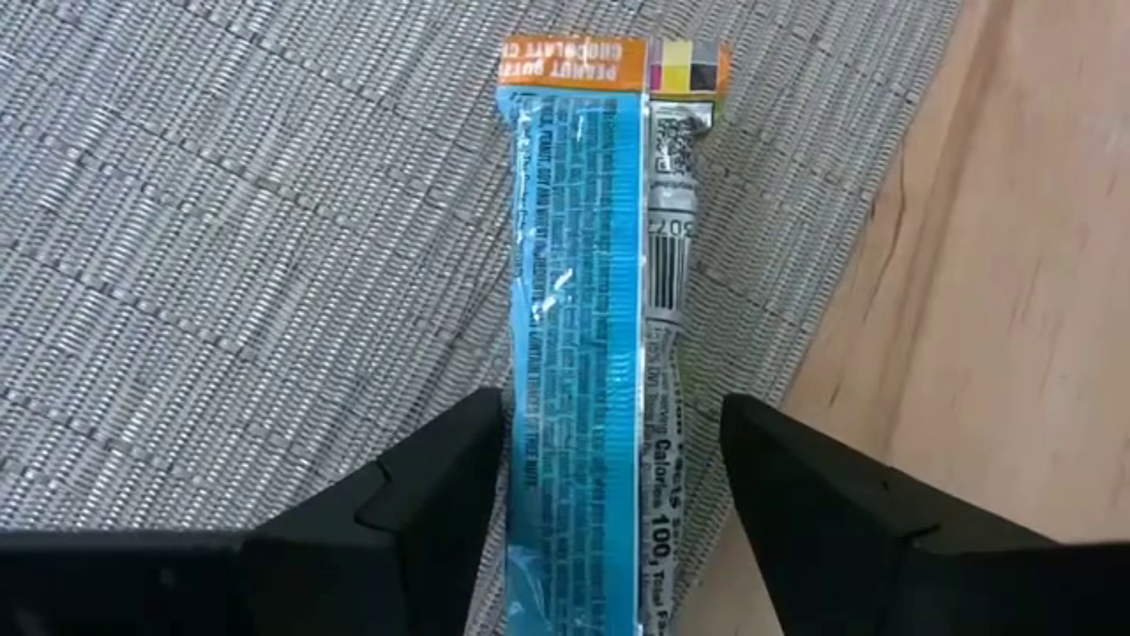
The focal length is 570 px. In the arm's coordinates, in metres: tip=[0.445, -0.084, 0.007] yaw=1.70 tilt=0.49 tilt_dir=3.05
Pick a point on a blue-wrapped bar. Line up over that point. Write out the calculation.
Blue-wrapped bar: pixel (574, 354)
Spot straight below the gripper: (622, 423)
Offset right in the image ≈ -0.010 m
Offset up in the image ≈ 0.012 m
Image right, in the arm's axes = (cos(yaw), sin(yaw)) = (cos(1.70), sin(1.70)) = (-0.129, 0.992)
Image up, in the arm's axes = (-sin(yaw), cos(yaw)) = (-0.992, -0.129)
Move = offset right * image right + offset up * image up = -0.010 * (-0.129, 0.992) + 0.012 * (-0.992, -0.129) = (-0.011, -0.011) m
Goal = tip + move = (0.445, -0.084) + (-0.011, -0.011) = (0.434, -0.095) m
Length of the move = sqrt((-0.011)^2 + (-0.011)^2) = 0.016 m
Lined up before the move (within 0.02 m)? 0.016 < 0.02, so yes
